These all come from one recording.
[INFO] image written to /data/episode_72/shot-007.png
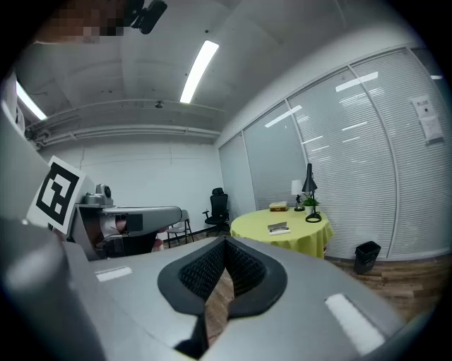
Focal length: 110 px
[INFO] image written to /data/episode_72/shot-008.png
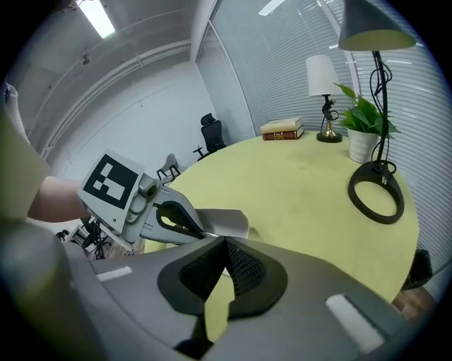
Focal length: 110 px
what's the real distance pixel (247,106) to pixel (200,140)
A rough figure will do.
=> about 1.3 m
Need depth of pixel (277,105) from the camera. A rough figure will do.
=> about 0.8 m
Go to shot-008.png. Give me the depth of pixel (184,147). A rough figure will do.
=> about 2.1 m
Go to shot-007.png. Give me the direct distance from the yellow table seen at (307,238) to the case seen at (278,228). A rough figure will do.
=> about 0.2 m
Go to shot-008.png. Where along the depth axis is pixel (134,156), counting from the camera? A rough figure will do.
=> about 1.8 m
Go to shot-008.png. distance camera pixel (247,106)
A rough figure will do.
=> about 1.1 m
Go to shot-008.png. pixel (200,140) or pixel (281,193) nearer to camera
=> pixel (281,193)
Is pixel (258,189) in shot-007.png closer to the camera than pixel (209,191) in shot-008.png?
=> no
